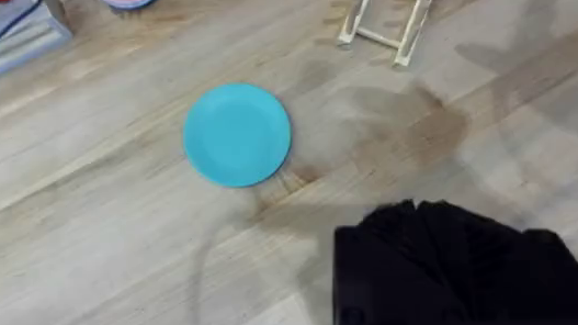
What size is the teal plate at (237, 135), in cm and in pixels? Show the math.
Physical size: about 11.7 cm
Edges: (183, 135), (292, 135)
Apparent size = 292 - 183 = 109 px
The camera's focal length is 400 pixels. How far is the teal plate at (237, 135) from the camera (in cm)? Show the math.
Distance = focal length * physical size / apparent size = 400 * 11.7 / 109 = 42.9 cm
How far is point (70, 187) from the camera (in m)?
0.42
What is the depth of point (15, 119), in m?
0.43
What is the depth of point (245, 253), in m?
0.42
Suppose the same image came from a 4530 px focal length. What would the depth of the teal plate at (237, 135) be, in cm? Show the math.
Distance = focal length * physical size / apparent size = 4530 * 11.7 / 109 = 486.2 cm
